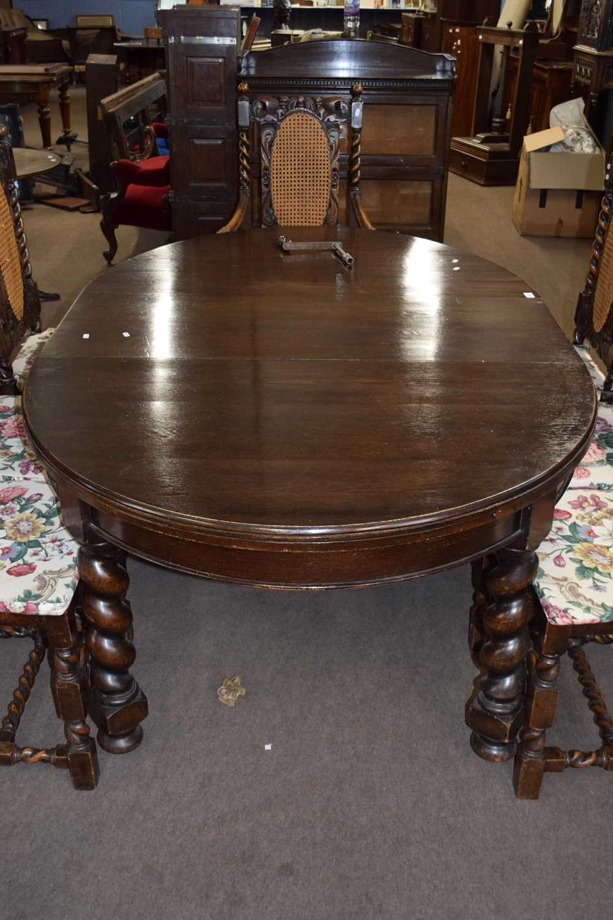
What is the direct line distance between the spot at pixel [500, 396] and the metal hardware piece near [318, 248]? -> Roughly 1.11 meters in a straight line.
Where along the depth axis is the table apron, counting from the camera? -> Approximately 2.55 meters.
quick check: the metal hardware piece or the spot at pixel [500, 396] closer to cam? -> The spot at pixel [500, 396] is in front.
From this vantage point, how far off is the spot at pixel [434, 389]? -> Its depth is about 2.91 meters.
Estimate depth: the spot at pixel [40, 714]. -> It's roughly 3.22 meters from the lens.
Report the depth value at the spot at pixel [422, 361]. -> Around 3.03 meters.
